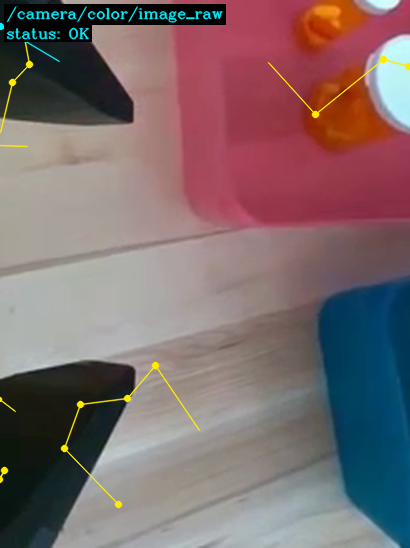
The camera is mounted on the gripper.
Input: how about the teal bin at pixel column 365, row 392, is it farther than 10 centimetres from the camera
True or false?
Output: true
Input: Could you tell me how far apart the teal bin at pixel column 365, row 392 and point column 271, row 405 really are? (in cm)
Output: approximately 4.8 centimetres
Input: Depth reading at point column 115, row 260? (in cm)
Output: approximately 28.6 centimetres
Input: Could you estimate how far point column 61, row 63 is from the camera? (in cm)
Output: approximately 7.4 centimetres
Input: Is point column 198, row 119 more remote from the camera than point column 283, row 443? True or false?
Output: false
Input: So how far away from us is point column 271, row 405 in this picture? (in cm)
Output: approximately 31.6 centimetres
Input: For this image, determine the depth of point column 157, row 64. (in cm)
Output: approximately 29.4 centimetres
